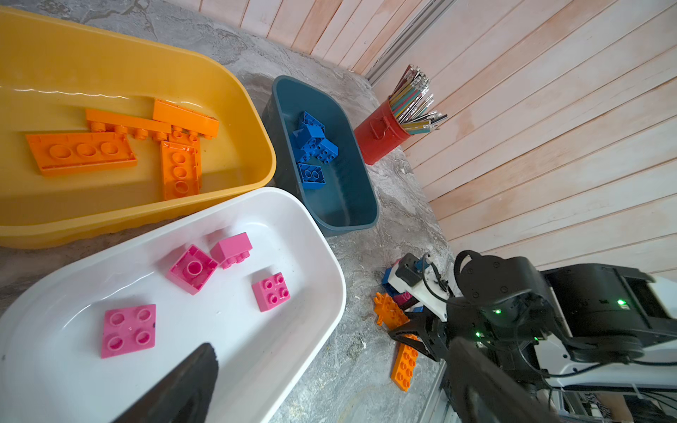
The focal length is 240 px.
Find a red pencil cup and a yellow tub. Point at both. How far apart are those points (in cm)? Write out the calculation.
Red pencil cup: at (379, 133), depth ≈ 50.7 cm
Yellow tub: at (71, 66), depth ≈ 21.4 cm
Difference in the image plane ≈ 34.0 cm
Depth difference = 50.7 - 21.4 = 29.3 cm
Total distance = √(difference in the image plane² + depth difference²) = √(34.0² + 29.3²) = 44.9 cm
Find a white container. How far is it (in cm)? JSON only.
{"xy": [60, 384], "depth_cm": 16.5}
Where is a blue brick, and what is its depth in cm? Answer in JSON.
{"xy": [311, 172], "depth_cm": 40.2}
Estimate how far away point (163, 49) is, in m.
0.244
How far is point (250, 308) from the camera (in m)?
0.268
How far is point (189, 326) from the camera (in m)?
0.226
